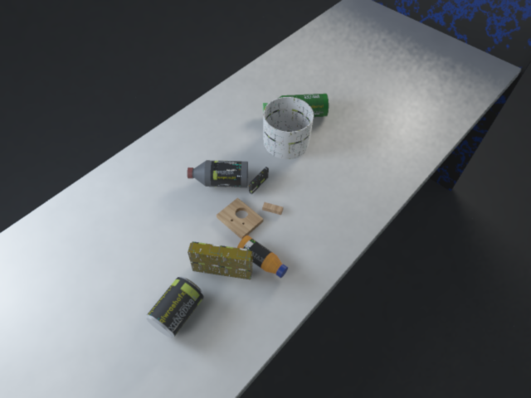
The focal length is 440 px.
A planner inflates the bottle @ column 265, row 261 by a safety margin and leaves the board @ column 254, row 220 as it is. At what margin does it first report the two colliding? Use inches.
0.6
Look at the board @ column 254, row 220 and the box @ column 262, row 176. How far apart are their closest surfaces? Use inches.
1.5
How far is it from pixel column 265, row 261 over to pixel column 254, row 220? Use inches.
5.3
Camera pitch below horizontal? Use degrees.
55
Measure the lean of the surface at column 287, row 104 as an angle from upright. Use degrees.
0
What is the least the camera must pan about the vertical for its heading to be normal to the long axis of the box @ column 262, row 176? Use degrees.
53
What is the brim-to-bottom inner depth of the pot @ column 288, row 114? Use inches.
4.2
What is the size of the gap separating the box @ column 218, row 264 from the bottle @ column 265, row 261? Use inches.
0.3
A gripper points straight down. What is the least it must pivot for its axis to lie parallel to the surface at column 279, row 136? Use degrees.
0
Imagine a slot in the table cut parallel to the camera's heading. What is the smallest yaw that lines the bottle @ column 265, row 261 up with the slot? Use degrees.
53
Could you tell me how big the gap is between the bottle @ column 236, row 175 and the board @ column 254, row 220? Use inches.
1.1
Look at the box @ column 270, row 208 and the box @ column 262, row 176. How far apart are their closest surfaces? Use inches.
1.8
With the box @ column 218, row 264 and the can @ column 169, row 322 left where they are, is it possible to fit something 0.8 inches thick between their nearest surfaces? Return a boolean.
true
